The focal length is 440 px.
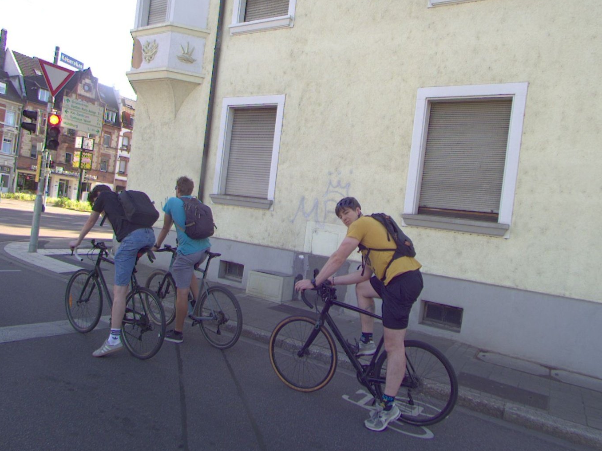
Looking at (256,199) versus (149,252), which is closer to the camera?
(149,252)

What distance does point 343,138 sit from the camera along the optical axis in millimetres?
7462

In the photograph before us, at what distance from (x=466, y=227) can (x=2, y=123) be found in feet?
201

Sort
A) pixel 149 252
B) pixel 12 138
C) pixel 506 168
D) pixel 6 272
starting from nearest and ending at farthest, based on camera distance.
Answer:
pixel 149 252
pixel 506 168
pixel 6 272
pixel 12 138

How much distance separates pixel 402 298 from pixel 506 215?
340 cm

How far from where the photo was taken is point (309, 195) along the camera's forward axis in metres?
7.76

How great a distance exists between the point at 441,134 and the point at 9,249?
387 inches

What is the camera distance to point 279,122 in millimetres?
8085

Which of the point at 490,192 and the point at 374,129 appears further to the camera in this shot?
the point at 374,129

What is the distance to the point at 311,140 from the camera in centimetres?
777

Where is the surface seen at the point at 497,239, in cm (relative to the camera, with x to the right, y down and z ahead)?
(276, 18, 617)

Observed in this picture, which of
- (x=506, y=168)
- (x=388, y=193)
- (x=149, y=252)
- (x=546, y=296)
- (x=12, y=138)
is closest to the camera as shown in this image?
(x=149, y=252)

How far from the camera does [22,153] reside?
2160 inches

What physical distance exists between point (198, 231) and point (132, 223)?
0.80 metres

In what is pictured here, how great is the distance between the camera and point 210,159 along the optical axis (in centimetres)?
898

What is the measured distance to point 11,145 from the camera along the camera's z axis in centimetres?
5383

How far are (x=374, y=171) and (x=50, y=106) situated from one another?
62.0m

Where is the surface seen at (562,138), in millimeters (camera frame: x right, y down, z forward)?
(3462, -1108, 5805)

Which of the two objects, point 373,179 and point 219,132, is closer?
point 373,179

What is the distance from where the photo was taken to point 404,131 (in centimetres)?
690

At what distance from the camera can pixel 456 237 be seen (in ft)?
21.2

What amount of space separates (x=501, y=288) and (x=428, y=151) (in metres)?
2.23

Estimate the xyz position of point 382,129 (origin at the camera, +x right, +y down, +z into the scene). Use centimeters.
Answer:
(132, -149, 710)
